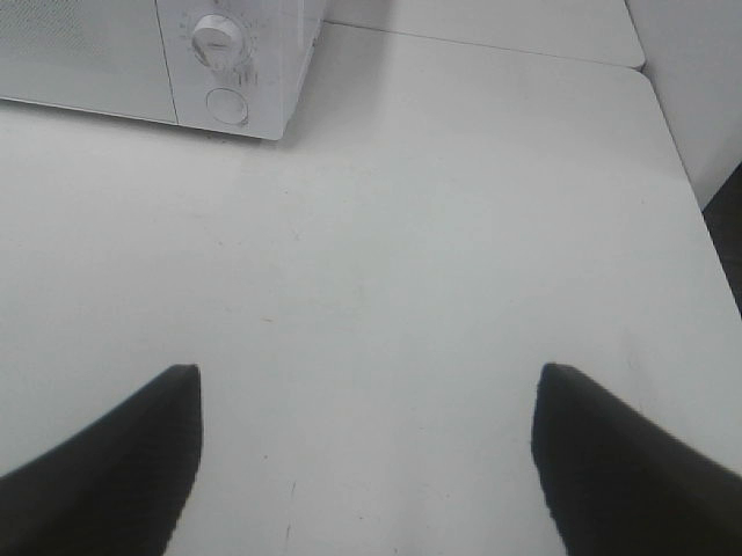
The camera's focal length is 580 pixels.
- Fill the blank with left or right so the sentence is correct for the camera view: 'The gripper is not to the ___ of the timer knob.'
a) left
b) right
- a
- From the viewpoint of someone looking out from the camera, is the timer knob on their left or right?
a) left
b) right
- a
